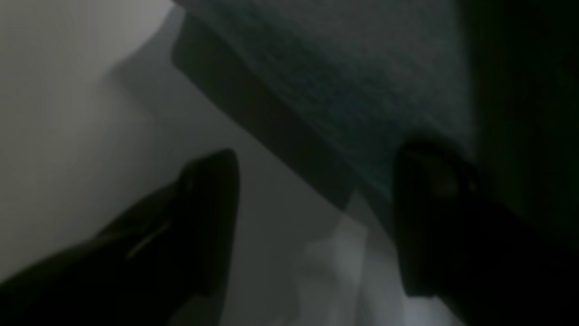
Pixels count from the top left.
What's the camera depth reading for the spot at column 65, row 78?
10.8 cm.
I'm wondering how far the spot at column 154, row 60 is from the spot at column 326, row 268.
8.8 cm.
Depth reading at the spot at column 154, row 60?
11.5 cm.
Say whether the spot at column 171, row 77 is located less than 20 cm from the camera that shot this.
Yes.
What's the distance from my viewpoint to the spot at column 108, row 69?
11.1 cm.
